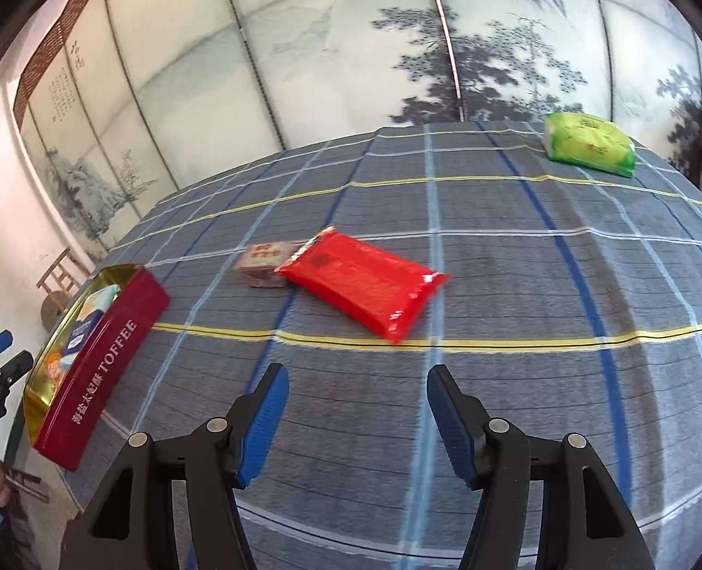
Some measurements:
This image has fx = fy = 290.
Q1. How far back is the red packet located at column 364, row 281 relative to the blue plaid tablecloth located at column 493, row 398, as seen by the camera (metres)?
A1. 0.063

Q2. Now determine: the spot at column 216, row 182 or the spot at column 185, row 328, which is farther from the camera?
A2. spot at column 216, row 182

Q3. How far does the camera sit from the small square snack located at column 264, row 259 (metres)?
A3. 0.221

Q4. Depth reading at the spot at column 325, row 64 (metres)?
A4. 0.553

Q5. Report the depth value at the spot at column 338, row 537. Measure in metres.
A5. 0.089

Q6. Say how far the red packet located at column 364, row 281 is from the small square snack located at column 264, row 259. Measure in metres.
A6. 0.088

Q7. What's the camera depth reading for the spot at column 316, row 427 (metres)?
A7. 0.134

